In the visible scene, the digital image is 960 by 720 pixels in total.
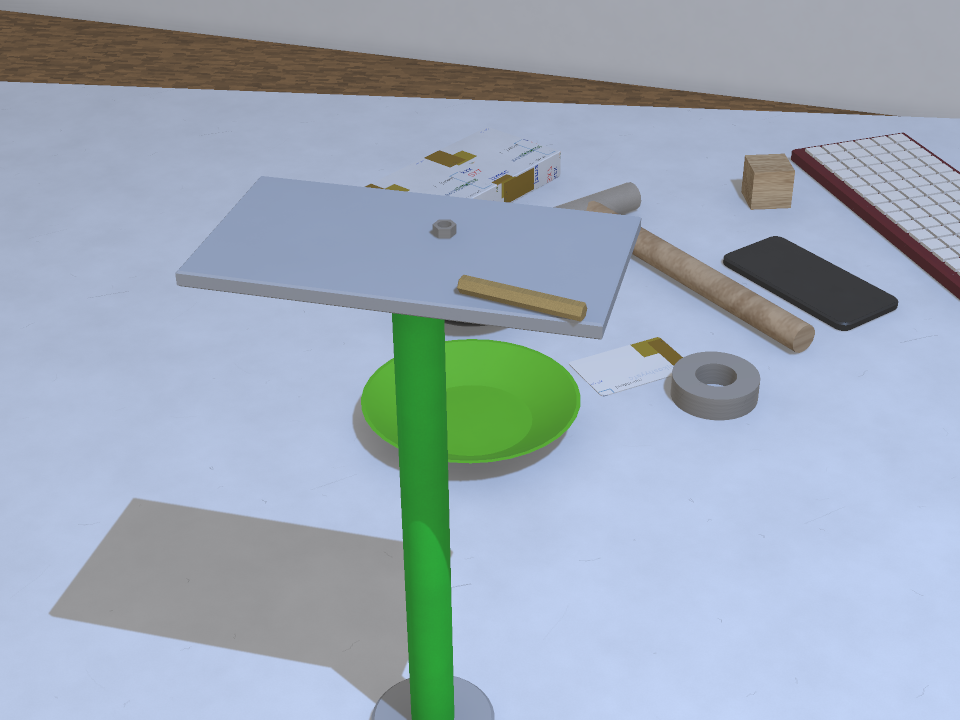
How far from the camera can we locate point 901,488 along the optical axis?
1.016 meters

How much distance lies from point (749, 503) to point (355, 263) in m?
0.454

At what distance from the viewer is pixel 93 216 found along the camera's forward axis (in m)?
1.379

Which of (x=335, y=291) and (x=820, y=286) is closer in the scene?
(x=335, y=291)

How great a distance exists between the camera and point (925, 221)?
131.9cm

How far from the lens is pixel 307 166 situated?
1.468 meters

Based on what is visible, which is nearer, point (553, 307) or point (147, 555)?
point (553, 307)

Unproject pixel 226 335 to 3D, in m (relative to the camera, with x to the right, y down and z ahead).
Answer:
(-0.210, -0.020, 1.195)

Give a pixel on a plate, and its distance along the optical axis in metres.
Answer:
(487, 400), 1.105 metres

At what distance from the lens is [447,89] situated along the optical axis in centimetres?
367.9

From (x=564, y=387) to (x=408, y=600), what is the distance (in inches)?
13.80

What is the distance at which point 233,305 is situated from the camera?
4.055ft

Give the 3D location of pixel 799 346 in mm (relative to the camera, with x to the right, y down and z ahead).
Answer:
(256, -11, 1159)

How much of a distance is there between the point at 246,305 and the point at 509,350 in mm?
249

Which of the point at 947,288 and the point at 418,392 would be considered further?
the point at 947,288

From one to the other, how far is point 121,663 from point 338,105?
86.2 cm

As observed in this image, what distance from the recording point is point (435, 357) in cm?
68.5

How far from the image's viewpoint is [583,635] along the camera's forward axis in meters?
0.895
